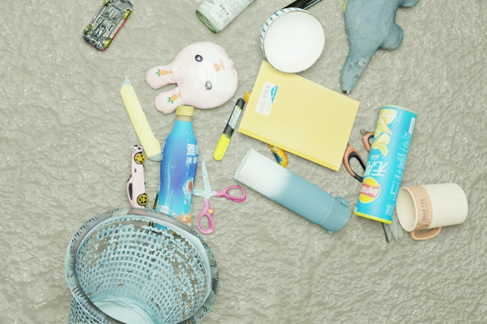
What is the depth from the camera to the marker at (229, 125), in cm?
93.2
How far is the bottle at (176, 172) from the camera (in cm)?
88.0
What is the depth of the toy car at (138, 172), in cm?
88.0
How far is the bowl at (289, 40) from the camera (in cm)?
92.2
